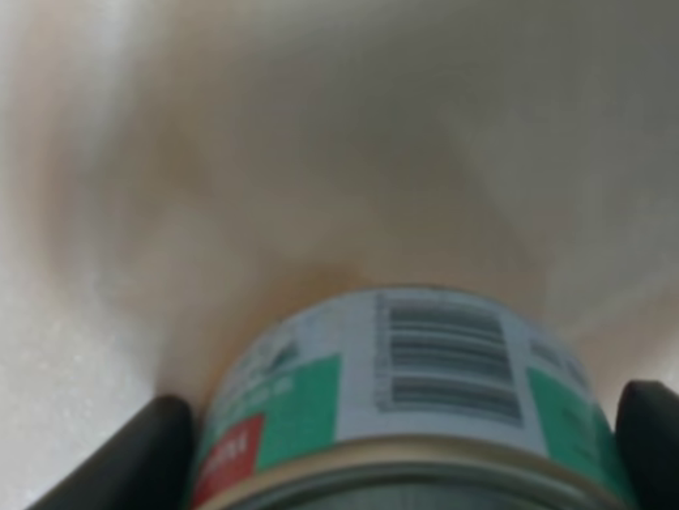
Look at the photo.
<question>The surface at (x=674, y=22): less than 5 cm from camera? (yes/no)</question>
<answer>no</answer>
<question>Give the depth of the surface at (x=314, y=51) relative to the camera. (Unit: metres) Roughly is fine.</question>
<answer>0.12 m, roughly.</answer>
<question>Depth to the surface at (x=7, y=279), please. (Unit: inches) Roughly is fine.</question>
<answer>Close to 5 in.</answer>
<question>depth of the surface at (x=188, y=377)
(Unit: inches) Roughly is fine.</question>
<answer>About 6 in.</answer>
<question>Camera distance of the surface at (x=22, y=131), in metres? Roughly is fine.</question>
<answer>0.12 m.</answer>
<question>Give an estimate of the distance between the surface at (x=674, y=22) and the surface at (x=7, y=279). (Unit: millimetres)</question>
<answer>115 mm or so.</answer>
